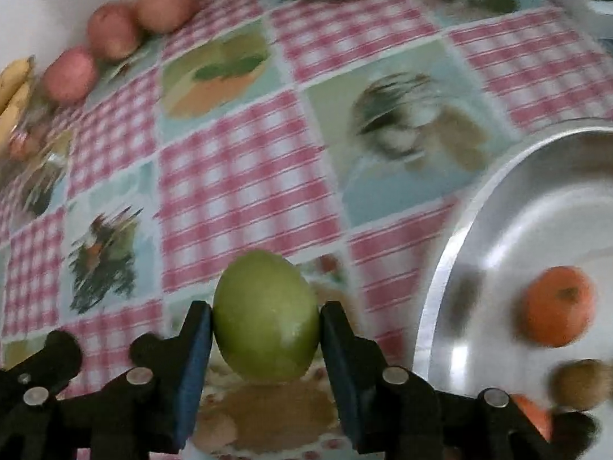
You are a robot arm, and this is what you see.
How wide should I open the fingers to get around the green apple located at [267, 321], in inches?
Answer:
Somewhere near 1.4 in.
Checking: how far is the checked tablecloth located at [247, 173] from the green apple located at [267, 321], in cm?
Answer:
Just about 13.9 cm.
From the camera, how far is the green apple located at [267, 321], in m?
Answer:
Close to 0.105 m.
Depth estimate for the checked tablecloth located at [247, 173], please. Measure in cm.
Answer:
I'd estimate 22.8 cm.
